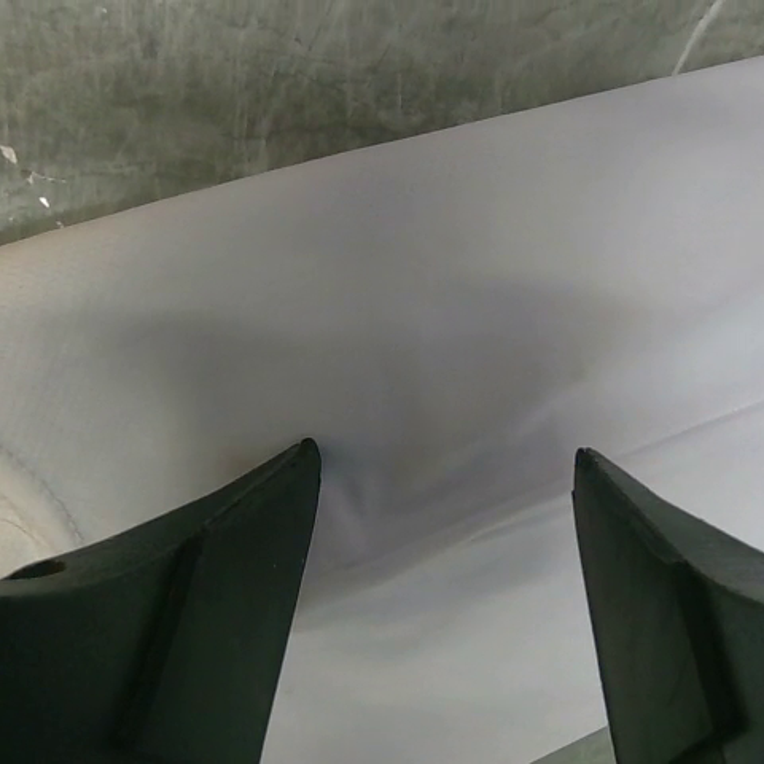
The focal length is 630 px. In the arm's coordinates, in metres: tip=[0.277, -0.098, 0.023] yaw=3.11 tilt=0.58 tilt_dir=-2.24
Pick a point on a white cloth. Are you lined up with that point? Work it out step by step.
White cloth: pixel (705, 277)
Going straight down, the gripper lands at: (425, 432)
Gap right in the image ≈ 0.080 m
Gap up in the image ≈ 0.035 m
Image right, in the arm's axes = (cos(yaw), sin(yaw)) = (cos(3.11), sin(3.11)) = (-1.000, 0.032)
Image up, in the arm's axes = (-sin(yaw), cos(yaw)) = (-0.032, -1.000)
Move = gap right * image right + gap up * image up = 0.080 * (-1.000, 0.032) + 0.035 * (-0.032, -1.000) = (-0.081, -0.032) m
Target = tip + move = (0.277, -0.098) + (-0.081, -0.032) = (0.196, -0.130) m
Distance to move = sqrt((-0.081)^2 + (-0.032)^2) = 0.087 m
Lined up (within 0.02 m)? 0.087 >= 0.02, so no
